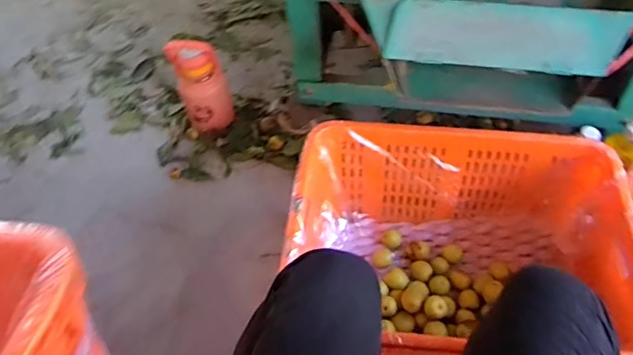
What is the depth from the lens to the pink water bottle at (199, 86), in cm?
118.9
